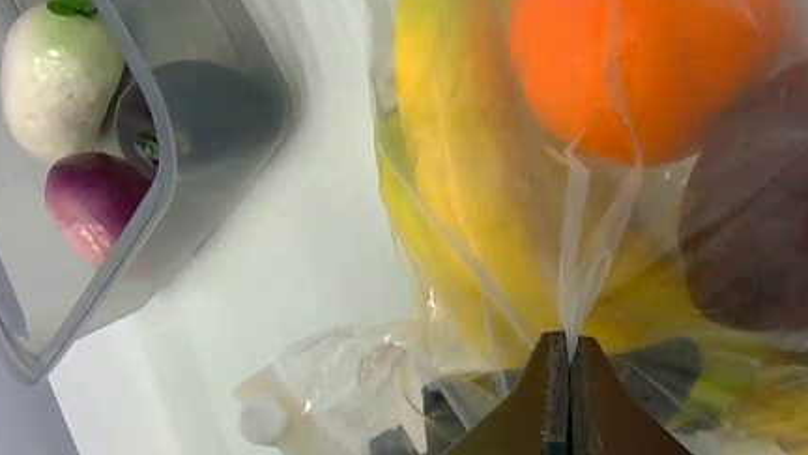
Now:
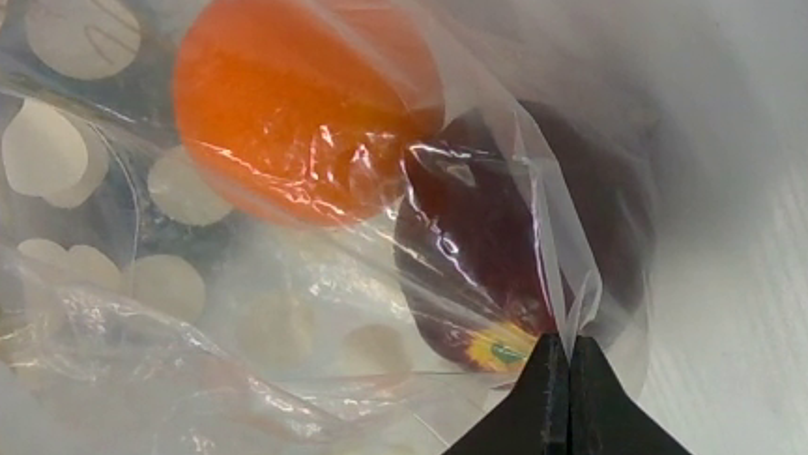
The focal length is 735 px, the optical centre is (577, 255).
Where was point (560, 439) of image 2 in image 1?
on the gripper
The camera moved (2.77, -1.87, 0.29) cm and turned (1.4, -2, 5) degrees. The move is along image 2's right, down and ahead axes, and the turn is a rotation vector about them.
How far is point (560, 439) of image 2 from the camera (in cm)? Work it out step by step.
In image 1: it moves with the camera, so can't triangulate
Depth ≈ 9.3 cm
